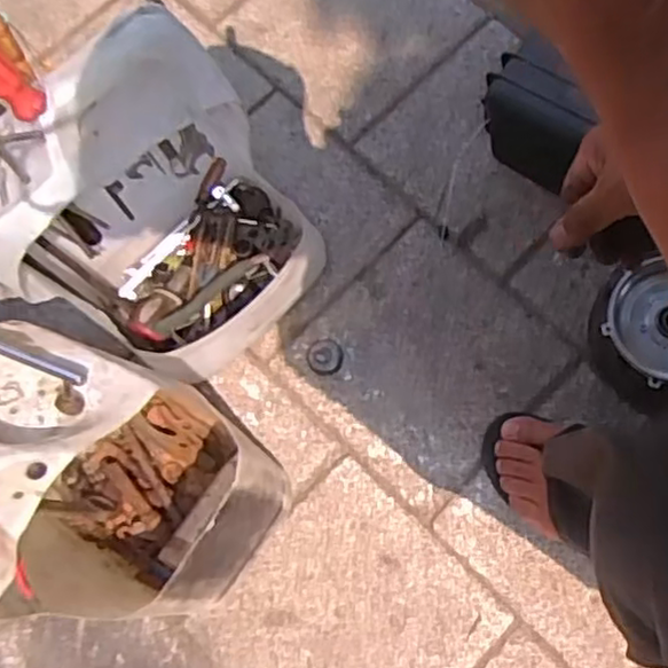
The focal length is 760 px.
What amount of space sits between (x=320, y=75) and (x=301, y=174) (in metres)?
0.13

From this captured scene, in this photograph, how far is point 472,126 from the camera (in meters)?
0.88

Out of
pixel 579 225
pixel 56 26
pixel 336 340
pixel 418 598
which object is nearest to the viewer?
pixel 579 225

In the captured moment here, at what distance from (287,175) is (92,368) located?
0.41 meters

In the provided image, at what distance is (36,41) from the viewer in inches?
40.10

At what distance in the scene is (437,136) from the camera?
89.4cm

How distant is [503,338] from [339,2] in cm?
47.2

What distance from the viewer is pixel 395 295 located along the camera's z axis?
84.7 centimetres

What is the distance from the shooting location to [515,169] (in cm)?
85.0

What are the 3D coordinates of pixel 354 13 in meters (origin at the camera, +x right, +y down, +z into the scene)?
(0.036, -0.390, 0.963)

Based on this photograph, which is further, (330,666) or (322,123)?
(322,123)

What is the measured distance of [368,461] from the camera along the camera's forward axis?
0.80m

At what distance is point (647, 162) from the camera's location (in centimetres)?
22.2

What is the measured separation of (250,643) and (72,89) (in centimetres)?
52.1

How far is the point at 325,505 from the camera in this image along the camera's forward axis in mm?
791

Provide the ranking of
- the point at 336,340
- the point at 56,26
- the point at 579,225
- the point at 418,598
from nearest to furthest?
the point at 579,225 < the point at 418,598 < the point at 336,340 < the point at 56,26

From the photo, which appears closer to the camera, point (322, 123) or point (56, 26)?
point (322, 123)

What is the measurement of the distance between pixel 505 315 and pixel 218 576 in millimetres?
396

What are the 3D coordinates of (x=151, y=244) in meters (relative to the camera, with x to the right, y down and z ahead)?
(-0.187, -0.094, 0.881)

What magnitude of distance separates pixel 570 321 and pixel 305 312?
0.30 m

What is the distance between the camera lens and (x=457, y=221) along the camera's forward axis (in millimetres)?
857

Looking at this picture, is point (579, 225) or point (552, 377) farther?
point (552, 377)

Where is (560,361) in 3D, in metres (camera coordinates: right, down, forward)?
(0.248, 0.030, 0.783)
